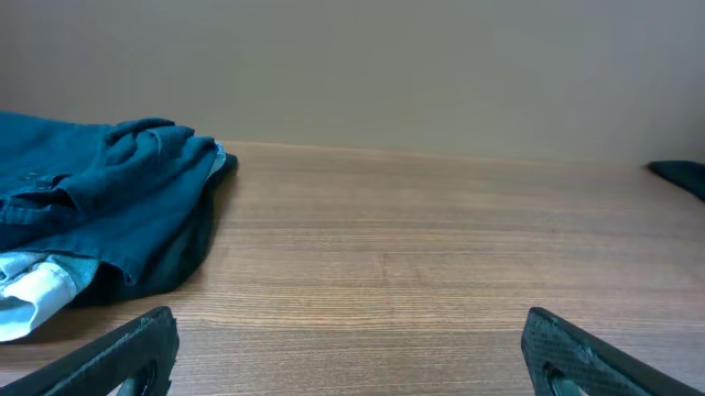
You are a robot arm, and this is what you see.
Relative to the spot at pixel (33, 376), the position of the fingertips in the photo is higher.
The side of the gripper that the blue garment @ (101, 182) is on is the left.
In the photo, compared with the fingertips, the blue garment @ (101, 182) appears higher.
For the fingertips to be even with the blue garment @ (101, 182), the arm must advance 7 inches.
